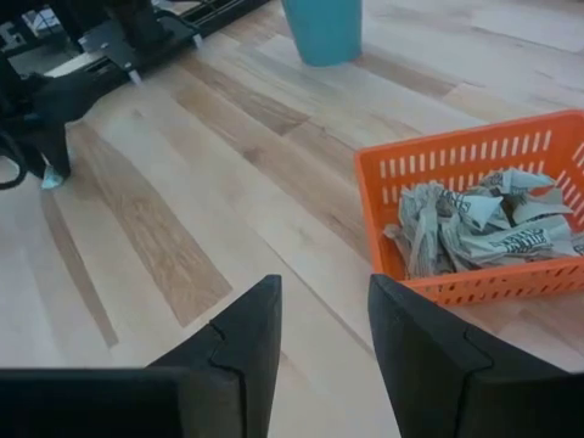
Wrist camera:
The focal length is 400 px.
Q1. Give the range difference of the spot at pixel (368, 191) relative to the spot at pixel (236, 341). A rough figure will do.
A1. 8 inches

Q2. Where along the depth axis is the spot at pixel (164, 295), counting from the camera? A rough figure will do.
A2. 12 inches

Q3. Give an estimate of the distance between the spot at pixel (226, 197) and the spot at pixel (164, 295). A rough figure will do.
A3. 4 inches

Q4. I'm trying to tell which is farther from the camera, the spot at pixel (28, 167) or the spot at pixel (20, 285).
A4. The spot at pixel (28, 167)

Q5. For my depth test, please say which of the spot at pixel (113, 110) and the spot at pixel (226, 197) is the farther object.
A5. The spot at pixel (113, 110)

